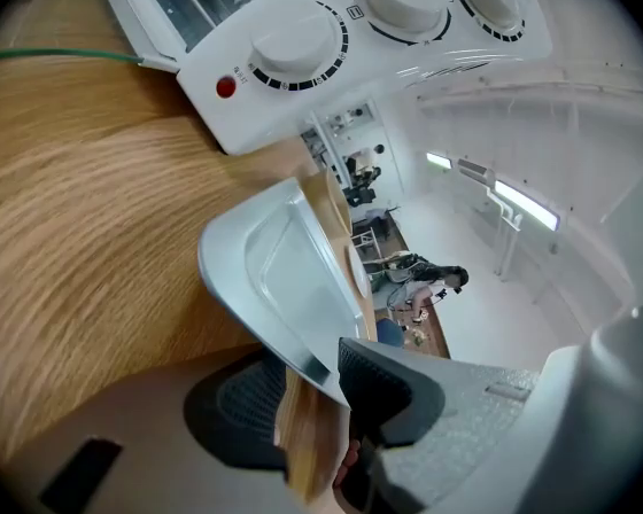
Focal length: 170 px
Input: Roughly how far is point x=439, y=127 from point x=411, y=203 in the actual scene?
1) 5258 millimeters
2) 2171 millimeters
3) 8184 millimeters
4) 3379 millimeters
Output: 2) 2171 millimeters
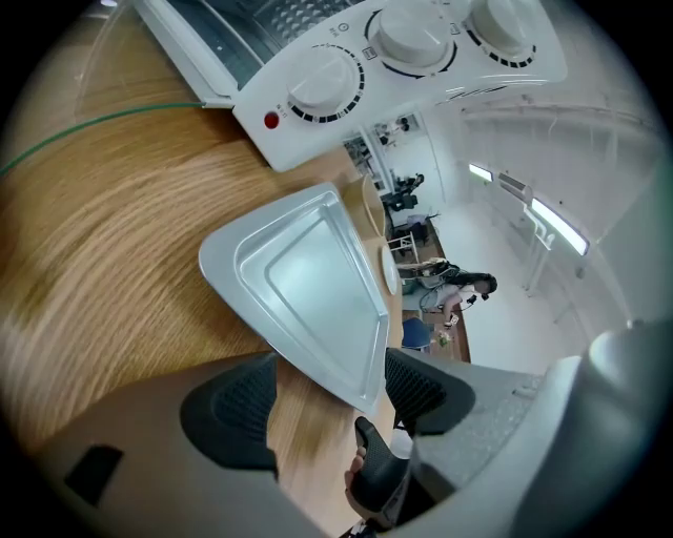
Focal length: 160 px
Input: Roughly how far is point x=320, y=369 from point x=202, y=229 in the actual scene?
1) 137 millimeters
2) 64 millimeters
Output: 1) 137 millimeters
